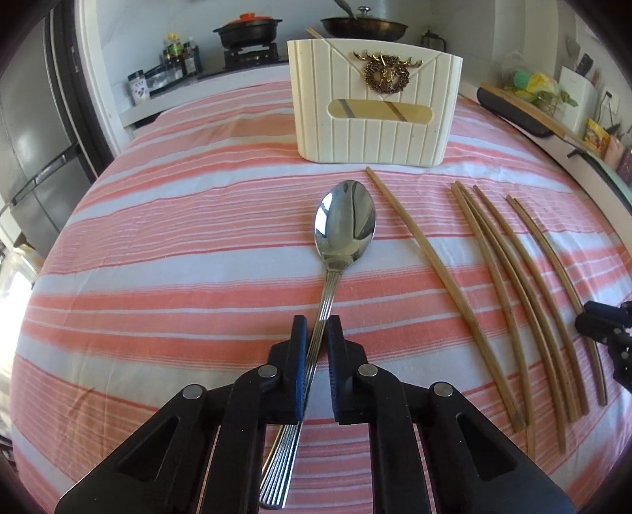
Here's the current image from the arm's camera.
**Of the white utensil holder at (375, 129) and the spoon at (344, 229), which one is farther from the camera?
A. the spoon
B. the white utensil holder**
B. the white utensil holder

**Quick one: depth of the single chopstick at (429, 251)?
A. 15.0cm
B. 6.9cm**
A. 15.0cm

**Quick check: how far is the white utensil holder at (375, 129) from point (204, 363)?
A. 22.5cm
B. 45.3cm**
A. 22.5cm

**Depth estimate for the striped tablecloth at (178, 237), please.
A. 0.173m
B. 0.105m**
A. 0.173m

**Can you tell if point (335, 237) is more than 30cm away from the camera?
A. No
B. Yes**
A. No

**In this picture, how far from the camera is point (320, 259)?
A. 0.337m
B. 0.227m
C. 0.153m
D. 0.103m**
C. 0.153m

